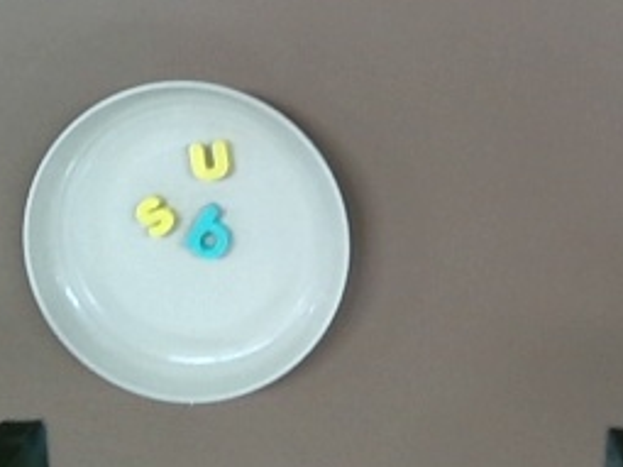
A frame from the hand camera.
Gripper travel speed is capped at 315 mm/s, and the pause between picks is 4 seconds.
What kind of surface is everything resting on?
A plain brownish-grey surface

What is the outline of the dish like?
The dish is round.

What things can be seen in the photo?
A pale plate, yellow letters U and S, a blue 6, and dark gripper tips

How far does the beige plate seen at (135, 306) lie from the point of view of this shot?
Approximately 597 millimeters.

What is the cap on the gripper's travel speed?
The gripper's travel speed is capped at 315 mm/s.

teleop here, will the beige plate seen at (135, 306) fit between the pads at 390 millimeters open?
Yep

